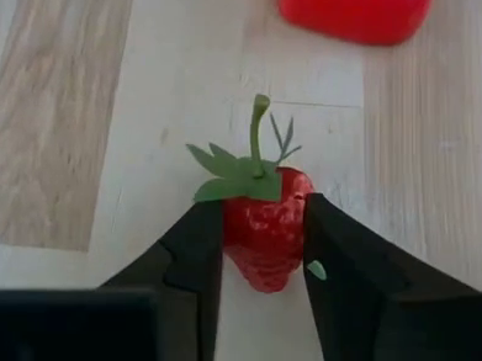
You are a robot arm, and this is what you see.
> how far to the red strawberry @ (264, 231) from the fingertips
approx 1.1 cm
